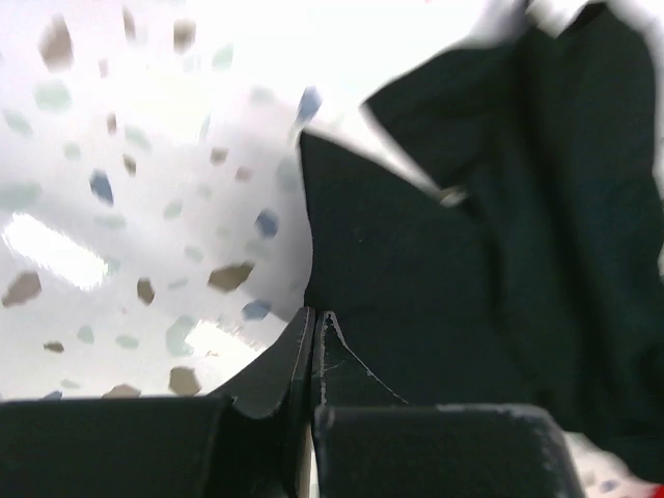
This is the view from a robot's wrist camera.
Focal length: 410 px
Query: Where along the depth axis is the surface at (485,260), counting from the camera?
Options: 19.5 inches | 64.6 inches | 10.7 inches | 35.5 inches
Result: 10.7 inches
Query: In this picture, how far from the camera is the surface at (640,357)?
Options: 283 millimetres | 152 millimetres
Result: 283 millimetres
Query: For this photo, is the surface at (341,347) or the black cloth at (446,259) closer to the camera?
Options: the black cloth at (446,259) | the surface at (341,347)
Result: the surface at (341,347)
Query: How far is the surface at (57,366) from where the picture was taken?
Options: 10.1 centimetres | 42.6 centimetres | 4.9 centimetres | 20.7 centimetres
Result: 20.7 centimetres
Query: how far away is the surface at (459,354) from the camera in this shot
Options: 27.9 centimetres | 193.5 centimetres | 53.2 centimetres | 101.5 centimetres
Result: 27.9 centimetres
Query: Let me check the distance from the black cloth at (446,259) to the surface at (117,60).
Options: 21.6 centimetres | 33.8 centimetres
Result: 21.6 centimetres
